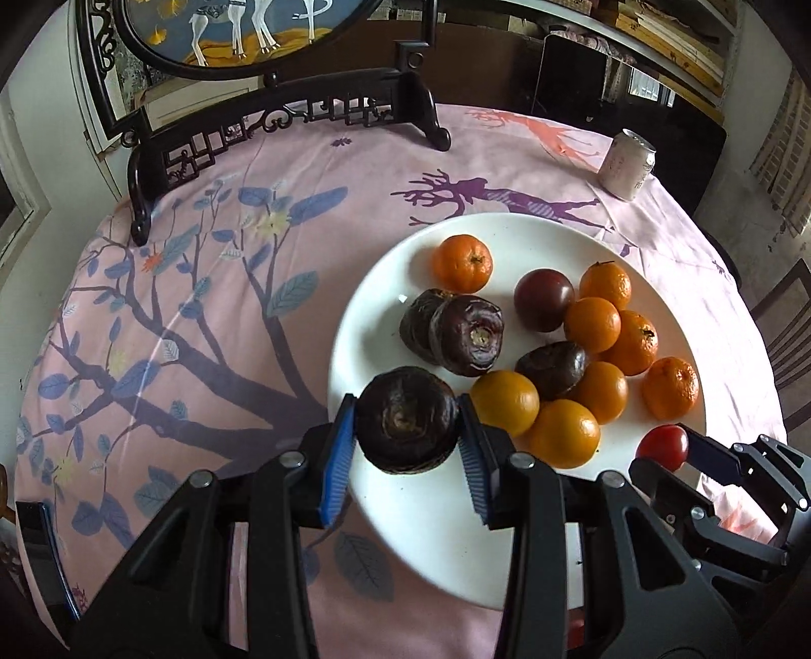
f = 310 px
If the image were flipped only top to bottom, which side of the dark fruit at 406,410 would the small red tomato at 657,447 be on, left or right? right
Which way should the wrist shift in the image, left or right, to go from hovering above the small red tomato at 657,447 to hovering above the dark fruit at 406,410? left
